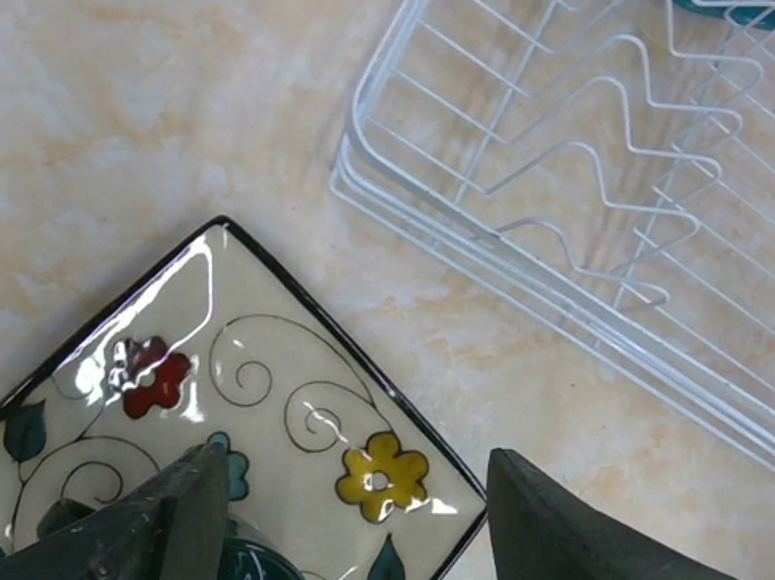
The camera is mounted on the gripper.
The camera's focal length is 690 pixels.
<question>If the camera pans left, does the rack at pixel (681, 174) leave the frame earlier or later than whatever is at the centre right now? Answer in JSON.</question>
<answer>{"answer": "earlier"}</answer>
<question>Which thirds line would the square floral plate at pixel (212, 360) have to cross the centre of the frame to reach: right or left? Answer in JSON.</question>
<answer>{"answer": "right"}</answer>
